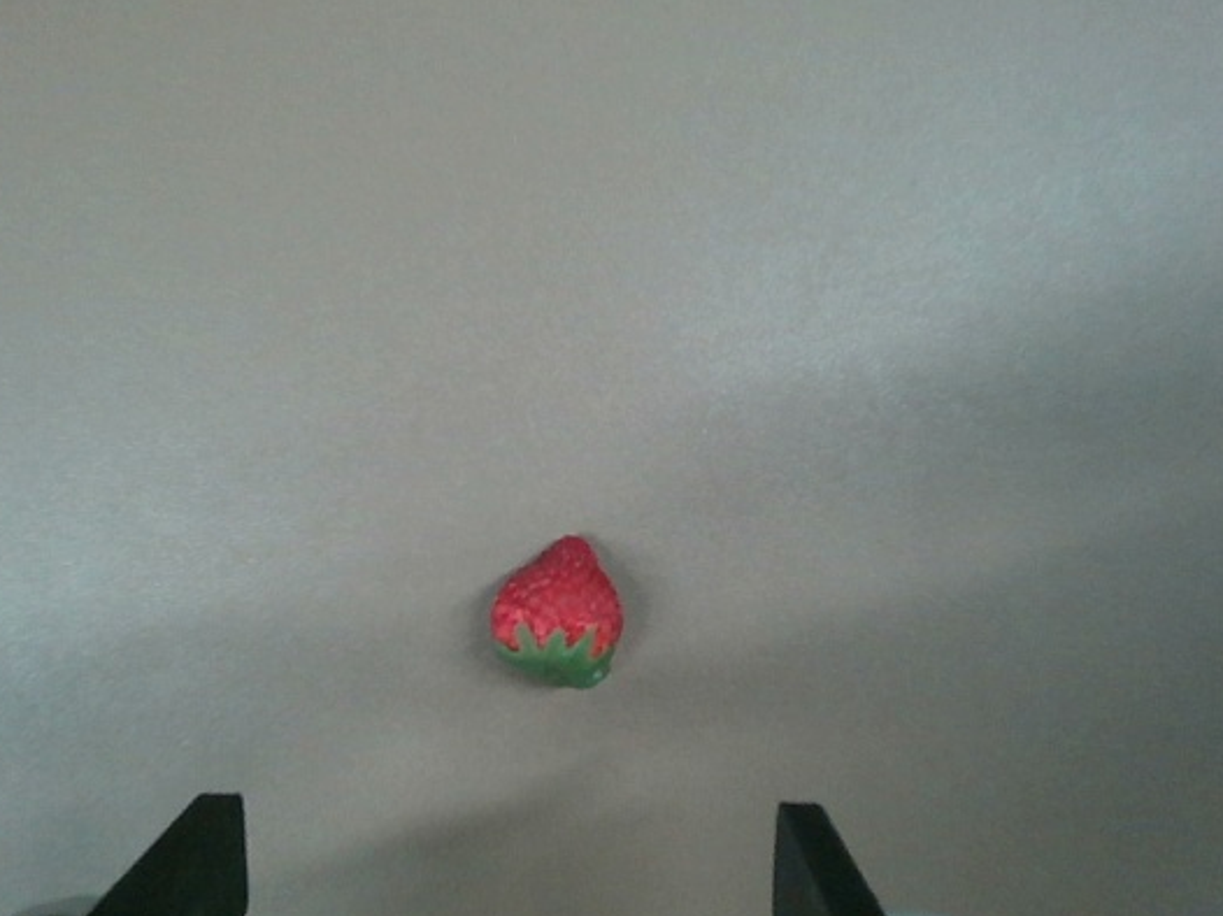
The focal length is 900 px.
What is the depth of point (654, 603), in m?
0.233
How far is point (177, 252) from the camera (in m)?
0.230
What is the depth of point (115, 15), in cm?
22.9
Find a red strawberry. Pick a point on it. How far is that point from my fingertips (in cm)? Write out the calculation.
Where the fingertips would meet: at (511, 852), depth ≈ 16.4 cm
Red strawberry: at (556, 612), depth ≈ 20.6 cm
Forward = object depth - fingertip depth = 20.6 - 16.4 = 4.2 cm
Right of the fingertips ≈ 0.8 cm
Down from the fingertips ≈ -3.9 cm
Distance = sqrt(forward^2 + right^2 + down^2) = sqrt(4.2^2 + 0.8^2 + (-3.9)^2) = 5.8 cm
